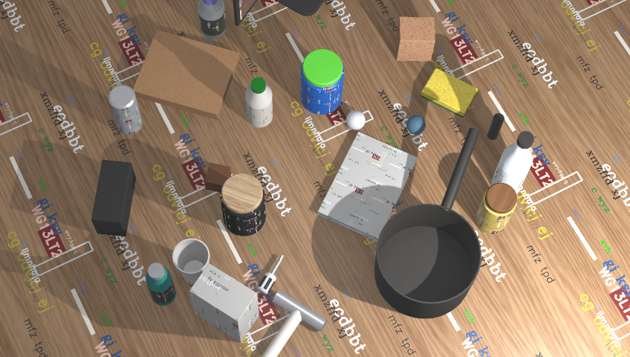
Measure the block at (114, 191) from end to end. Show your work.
Real size ≈ 14.6 cm
Edges: (107, 234), (120, 161)
Size in pixels = √((120 - 107)² + (234 - 161)²) = 74 px
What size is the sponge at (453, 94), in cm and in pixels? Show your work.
Real size ≈ 10.1 cm
Edges: (427, 81), (470, 103)
Size in pixels = √((470 - 427)² + (103 - 81)²) = 48 px
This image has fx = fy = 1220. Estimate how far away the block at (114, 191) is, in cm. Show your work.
Depth = focal length × real size / size in pixels = 1220 × 14.6 / 74 = 240.7 cm
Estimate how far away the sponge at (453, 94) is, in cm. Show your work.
Depth = focal length × real size / size in pixels = 1220 × 10.1 / 48 = 256.7 cm
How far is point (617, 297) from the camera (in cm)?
241.5
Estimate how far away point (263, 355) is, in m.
2.337
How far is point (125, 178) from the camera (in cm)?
240.2
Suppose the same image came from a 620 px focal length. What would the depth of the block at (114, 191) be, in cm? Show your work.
Depth = focal length × real size / size in pixels = 620 × 14.6 / 74 = 122.3 cm
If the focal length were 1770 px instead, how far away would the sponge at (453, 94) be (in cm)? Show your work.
Depth = focal length × real size / size in pixels = 1770 × 10.1 / 48 = 372.4 cm
